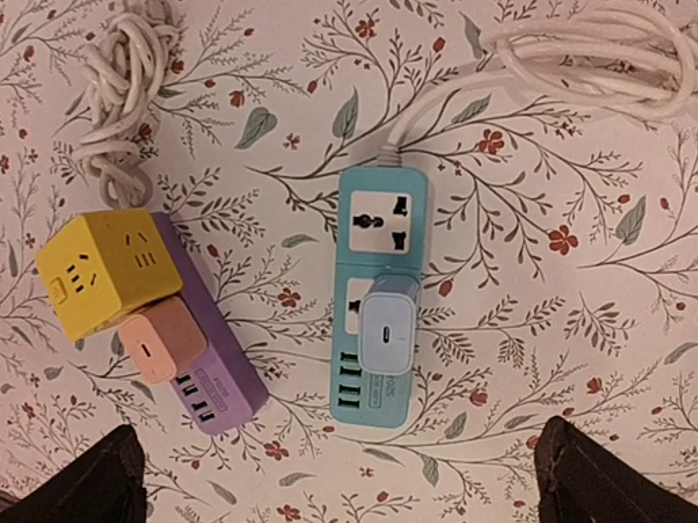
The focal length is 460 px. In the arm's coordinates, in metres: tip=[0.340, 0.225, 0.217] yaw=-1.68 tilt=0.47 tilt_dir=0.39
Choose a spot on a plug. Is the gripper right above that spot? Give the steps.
Plug: at (388, 313)
Where the gripper would land: (400, 318)
Gap right in the image ≈ -0.006 m
Gap up in the image ≈ 0.002 m
Image right, in the arm's axes = (cos(yaw), sin(yaw)) = (cos(-1.68), sin(-1.68)) = (-0.109, -0.994)
Image up, in the arm's axes = (-sin(yaw), cos(yaw)) = (0.994, -0.109)
Move = gap right * image right + gap up * image up = -0.006 * (-0.109, -0.994) + 0.002 * (0.994, -0.109) = (0.003, 0.006) m
New position = tip + move = (0.340, 0.225) + (0.003, 0.006) = (0.343, 0.231) m
Length of the move = sqrt(0.003^2 + 0.006^2) = 0.007 m
Lined up (within 0.02 m)? 0.007 < 0.02, so yes
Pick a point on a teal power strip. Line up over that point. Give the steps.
Teal power strip: at (381, 199)
Where the gripper would land: (400, 318)
Gap right in the image ≈ -0.014 m
Gap up in the image ≈ 0.057 m
Image right, in the arm's axes = (cos(yaw), sin(yaw)) = (cos(-1.68), sin(-1.68)) = (-0.109, -0.994)
Image up, in the arm's axes = (-sin(yaw), cos(yaw)) = (0.994, -0.109)
Move = gap right * image right + gap up * image up = -0.014 * (-0.109, -0.994) + 0.057 * (0.994, -0.109) = (0.058, 0.008) m
New position = tip + move = (0.340, 0.225) + (0.058, 0.008) = (0.398, 0.233) m
Length of the move = sqrt(0.058^2 + 0.008^2) = 0.059 m
Lined up before the move (within 0.02 m)? 0.059 >= 0.02, so no
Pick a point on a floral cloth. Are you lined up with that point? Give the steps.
Floral cloth: at (592, 294)
Where the gripper would land: (400, 318)
Gap right in the image ≈ 0.118 m
Gap up in the image ≈ -0.005 m (measured parallel to the ground, though from here the point appears above the landing spot)
Image right, in the arm's axes = (cos(yaw), sin(yaw)) = (cos(-1.68), sin(-1.68)) = (-0.109, -0.994)
Image up, in the arm's axes = (-sin(yaw), cos(yaw)) = (0.994, -0.109)
Move = gap right * image right + gap up * image up = 0.118 * (-0.109, -0.994) + (-0.005) * (0.994, -0.109) = (-0.018, -0.117) m
New position = tip + move = (0.340, 0.225) + (-0.018, -0.117) = (0.322, 0.108) m
Length of the move = sqrt((-0.018)^2 + (-0.117)^2) = 0.118 m
Lined up (within 0.02 m)? 0.118 >= 0.02, so no
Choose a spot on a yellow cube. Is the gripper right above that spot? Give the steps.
Yellow cube: at (107, 266)
Where the gripper would land: (400, 318)
Gap right in the image ≈ -0.151 m
Gap up in the image ≈ 0.026 m
Image right, in the arm's axes = (cos(yaw), sin(yaw)) = (cos(-1.68), sin(-1.68)) = (-0.109, -0.994)
Image up, in the arm's axes = (-sin(yaw), cos(yaw)) = (0.994, -0.109)
Move = gap right * image right + gap up * image up = -0.151 * (-0.109, -0.994) + 0.026 * (0.994, -0.109) = (0.042, 0.147) m
New position = tip + move = (0.340, 0.225) + (0.042, 0.147) = (0.382, 0.372) m
Length of the move = sqrt(0.042^2 + 0.147^2) = 0.153 m
Lined up (within 0.02 m)? 0.153 >= 0.02, so no
